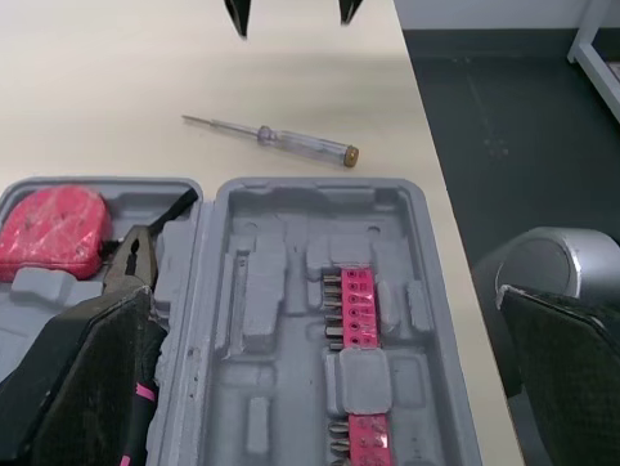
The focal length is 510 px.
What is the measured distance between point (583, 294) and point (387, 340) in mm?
163

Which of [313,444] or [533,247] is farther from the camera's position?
[533,247]

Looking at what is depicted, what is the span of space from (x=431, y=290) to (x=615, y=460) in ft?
0.613

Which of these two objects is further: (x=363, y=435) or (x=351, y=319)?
(x=351, y=319)

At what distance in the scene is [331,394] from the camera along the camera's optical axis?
220 millimetres

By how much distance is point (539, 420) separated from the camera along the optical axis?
0.291ft

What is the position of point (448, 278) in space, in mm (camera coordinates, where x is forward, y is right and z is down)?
(279, 75, 25)

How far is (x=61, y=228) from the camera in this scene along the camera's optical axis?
271mm

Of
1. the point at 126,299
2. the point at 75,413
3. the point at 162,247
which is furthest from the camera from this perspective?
the point at 162,247

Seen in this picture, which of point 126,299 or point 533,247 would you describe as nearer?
point 126,299

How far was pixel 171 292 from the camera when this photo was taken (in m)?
0.252

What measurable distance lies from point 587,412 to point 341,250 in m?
0.196

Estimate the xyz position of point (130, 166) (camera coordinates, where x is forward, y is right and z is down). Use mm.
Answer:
(334, -119, -44)

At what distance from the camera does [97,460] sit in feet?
0.227

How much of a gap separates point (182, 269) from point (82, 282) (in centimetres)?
5.3

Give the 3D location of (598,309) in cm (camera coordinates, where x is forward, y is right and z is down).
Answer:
(8.0, 4.4, 1.2)

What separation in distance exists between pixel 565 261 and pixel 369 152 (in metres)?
0.148

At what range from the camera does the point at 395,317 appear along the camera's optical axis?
245 millimetres

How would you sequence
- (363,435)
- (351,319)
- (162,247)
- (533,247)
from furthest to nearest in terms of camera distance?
(533,247)
(162,247)
(351,319)
(363,435)

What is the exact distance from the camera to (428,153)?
1.146ft

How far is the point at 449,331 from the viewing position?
0.788 ft

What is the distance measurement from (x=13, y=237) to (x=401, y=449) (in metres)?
0.225

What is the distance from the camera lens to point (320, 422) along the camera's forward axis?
217 mm
